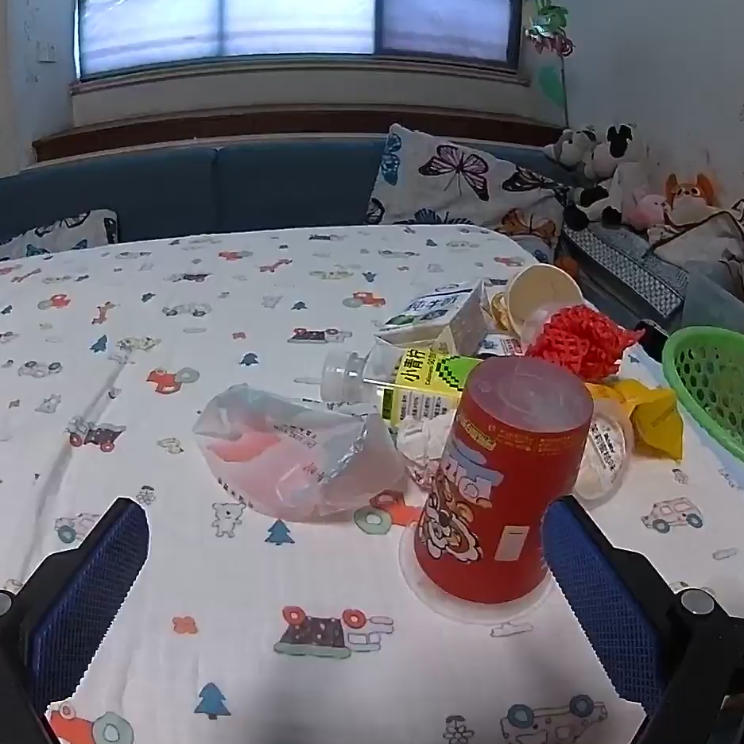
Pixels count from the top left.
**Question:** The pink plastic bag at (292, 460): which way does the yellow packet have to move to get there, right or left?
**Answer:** Left.

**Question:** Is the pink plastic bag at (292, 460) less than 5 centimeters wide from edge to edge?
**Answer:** No.

